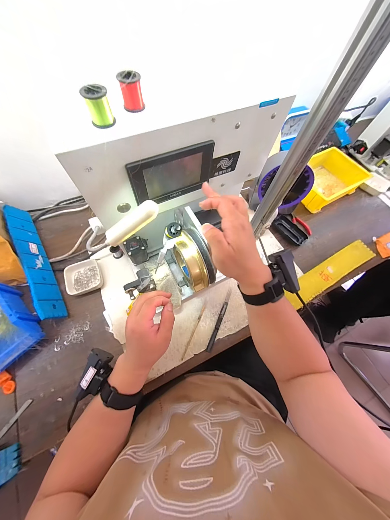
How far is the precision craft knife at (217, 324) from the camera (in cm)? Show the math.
Opposite edges: (231, 289), (207, 352)
Actual size parallel to the image plane ≈ 17.2 cm
Apparent size = √((231 − 207)² + (352 − 289)²) = 67 px
Focal length ≈ 180 px
Distance = focal length × actual size ÷ apparent size = 180 × 17.2 ÷ 67 = 46.2 cm
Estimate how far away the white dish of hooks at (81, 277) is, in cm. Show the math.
Opposite edges: (65, 284), (101, 273)
Actual size parallel to the image plane ≈ 10.1 cm
Apparent size = √((101 − 65)² + (284 − 273)²) = 38 px
Distance = focal length × actual size ÷ apparent size = 180 × 10.1 ÷ 38 = 47.8 cm
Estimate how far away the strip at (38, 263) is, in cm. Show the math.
Opposite edges: (14, 207), (54, 318)
Actual size parallel to the image plane ≈ 30.7 cm
Apparent size = √((54 − 14)² + (318 − 207)²) = 118 px
Distance = focal length × actual size ÷ apparent size = 180 × 30.7 ÷ 118 = 46.8 cm
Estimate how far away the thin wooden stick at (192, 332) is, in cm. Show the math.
Opposite edges: (205, 303), (181, 360)
Actual size parallel to the image plane ≈ 15.3 cm
Apparent size = √((205 − 181)² + (360 − 303)²) = 62 px
Distance = focal length × actual size ÷ apparent size = 180 × 15.3 ÷ 62 = 44.4 cm
